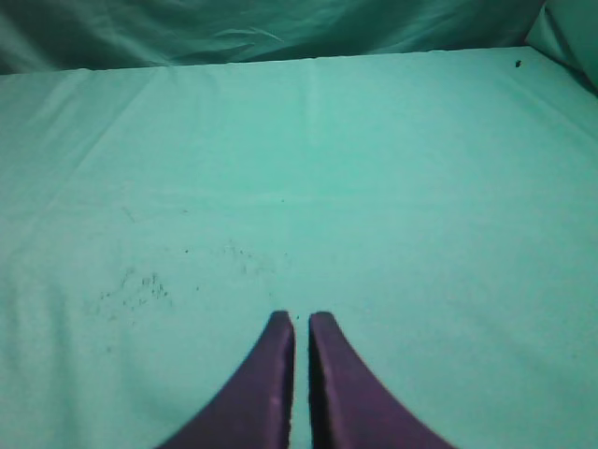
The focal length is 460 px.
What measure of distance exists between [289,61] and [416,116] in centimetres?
24.0

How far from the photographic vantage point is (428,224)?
1.140ft

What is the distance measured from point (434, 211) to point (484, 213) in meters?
0.036

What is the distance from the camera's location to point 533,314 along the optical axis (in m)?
0.275

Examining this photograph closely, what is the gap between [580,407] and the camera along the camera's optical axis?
9.01 inches

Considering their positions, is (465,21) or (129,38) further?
(129,38)

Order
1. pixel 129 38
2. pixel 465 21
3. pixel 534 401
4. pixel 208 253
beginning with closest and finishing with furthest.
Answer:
1. pixel 534 401
2. pixel 208 253
3. pixel 465 21
4. pixel 129 38

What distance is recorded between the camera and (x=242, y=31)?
67.3cm

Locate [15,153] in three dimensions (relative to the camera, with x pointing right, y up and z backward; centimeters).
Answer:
(-31.1, 5.9, -50.3)

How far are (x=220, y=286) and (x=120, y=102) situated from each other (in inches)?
14.87

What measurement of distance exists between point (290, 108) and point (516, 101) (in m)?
0.246

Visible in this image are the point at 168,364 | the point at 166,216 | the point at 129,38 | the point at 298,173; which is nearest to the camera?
the point at 168,364

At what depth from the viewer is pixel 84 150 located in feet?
1.617

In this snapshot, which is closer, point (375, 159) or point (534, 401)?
point (534, 401)

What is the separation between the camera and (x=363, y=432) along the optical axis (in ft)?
0.219

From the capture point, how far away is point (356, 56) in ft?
2.097

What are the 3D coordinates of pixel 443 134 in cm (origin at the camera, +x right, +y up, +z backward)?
(14.0, 7.2, -45.3)

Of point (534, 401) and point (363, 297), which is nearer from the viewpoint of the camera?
point (534, 401)

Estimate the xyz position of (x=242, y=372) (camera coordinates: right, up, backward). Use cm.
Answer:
(-1.1, -3.0, -8.5)

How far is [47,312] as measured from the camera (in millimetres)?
309

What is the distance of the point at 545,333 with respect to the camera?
265mm

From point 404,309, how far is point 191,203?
0.672 ft

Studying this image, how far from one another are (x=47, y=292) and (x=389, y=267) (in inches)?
9.44
